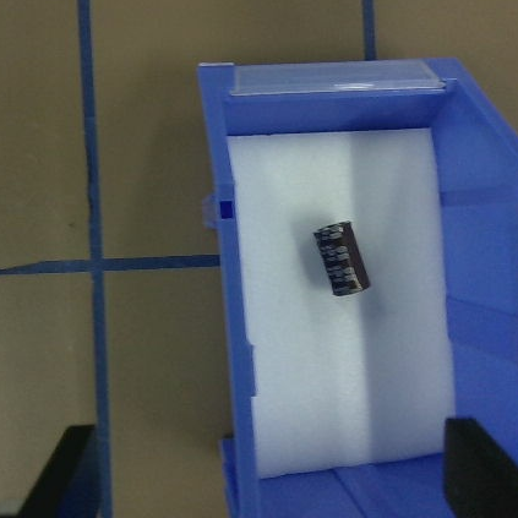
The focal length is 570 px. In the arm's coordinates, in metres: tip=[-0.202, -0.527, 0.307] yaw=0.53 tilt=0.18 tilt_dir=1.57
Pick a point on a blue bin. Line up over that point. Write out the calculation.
Blue bin: pixel (492, 194)
Spot straight below the gripper: (207, 318)
Gap right in the picture ≈ 0.201 m
Gap up in the picture ≈ 0.092 m
Picture right, in the arm's axes = (cos(yaw), sin(yaw)) = (cos(0.53), sin(0.53)) = (0.863, 0.506)
Picture up, in the arm's axes = (-sin(yaw), cos(yaw)) = (-0.506, 0.863)
Move = gap right × picture right + gap up × picture up = 0.201 × (0.863, 0.506) + 0.092 × (-0.506, 0.863) = (0.127, 0.181) m
Target = tip + move = (-0.202, -0.527) + (0.127, 0.181) = (-0.075, -0.346) m
Length of the move = √(0.127² + 0.181²) = 0.221 m
Lined up already (within 0.02 m)? 0.221 ≥ 0.02, so no
